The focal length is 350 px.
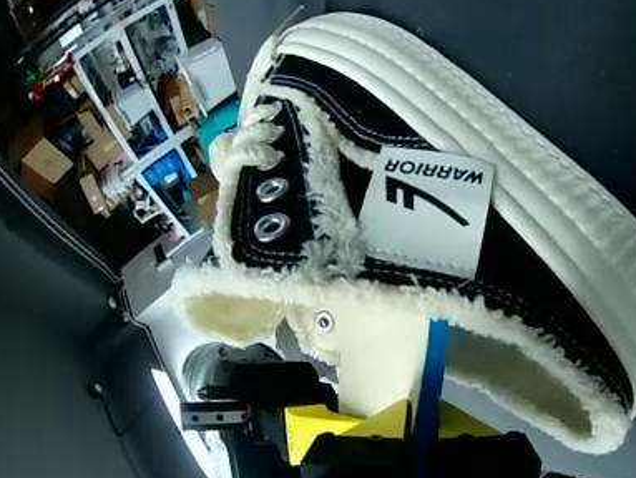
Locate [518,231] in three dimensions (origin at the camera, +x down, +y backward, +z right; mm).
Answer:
(-3, -81, 52)

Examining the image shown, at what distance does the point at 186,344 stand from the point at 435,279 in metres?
3.396

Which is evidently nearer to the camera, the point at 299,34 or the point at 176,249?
the point at 299,34

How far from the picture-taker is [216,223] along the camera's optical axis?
111 millimetres

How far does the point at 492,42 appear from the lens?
9.0 centimetres

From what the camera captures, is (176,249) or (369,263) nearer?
(369,263)

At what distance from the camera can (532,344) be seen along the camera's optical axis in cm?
7.0

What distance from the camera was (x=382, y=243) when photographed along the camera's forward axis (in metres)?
0.093

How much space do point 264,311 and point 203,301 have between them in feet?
0.091

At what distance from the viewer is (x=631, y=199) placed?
0.229ft

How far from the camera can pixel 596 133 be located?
0.237ft

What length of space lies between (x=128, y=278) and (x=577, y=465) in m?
3.647

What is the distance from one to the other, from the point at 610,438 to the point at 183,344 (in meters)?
3.436

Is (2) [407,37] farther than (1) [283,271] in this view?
Yes

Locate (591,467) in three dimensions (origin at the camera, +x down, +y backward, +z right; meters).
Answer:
(0.175, -0.159, 0.194)

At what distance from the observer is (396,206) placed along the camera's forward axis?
95 millimetres

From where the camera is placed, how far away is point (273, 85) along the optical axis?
0.493 feet

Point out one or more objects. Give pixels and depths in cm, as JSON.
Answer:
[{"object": "white side tag", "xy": [425, 201], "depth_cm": 9.1}, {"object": "white rubber sole", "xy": [575, 236], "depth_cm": 7.4}]
